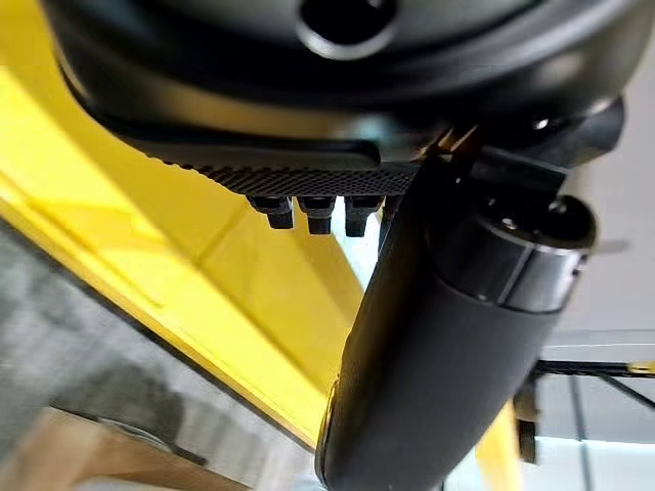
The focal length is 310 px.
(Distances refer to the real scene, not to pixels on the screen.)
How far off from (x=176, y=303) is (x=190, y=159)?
439 millimetres

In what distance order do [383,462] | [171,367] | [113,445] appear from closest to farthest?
[383,462], [113,445], [171,367]

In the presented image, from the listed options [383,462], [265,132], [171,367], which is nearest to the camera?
[265,132]

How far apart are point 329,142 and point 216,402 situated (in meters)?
0.816

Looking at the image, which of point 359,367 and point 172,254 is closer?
point 359,367

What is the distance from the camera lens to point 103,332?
1.809 ft

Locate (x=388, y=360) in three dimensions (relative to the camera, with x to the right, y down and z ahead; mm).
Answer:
(11, 22, 71)

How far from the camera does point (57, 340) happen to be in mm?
496

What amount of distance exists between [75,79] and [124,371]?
2.189 ft

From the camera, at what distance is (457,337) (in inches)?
2.51

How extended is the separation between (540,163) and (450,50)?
0.024 metres

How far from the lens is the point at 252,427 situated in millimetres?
828

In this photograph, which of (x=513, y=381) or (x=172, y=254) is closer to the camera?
(x=513, y=381)

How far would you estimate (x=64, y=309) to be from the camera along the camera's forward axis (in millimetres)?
505

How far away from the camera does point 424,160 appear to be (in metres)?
0.062

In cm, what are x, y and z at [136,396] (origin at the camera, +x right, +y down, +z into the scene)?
(-37.9, 25.0, 59.0)

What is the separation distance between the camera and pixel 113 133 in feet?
0.205

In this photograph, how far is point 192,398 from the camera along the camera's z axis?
2.255ft

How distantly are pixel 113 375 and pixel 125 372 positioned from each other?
0.067 ft

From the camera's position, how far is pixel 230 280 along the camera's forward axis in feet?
1.776

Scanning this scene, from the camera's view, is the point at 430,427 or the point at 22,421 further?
the point at 22,421

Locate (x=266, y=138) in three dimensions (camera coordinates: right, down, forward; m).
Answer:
(-0.015, -0.025, 0.062)

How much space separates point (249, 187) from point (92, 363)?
2.035ft
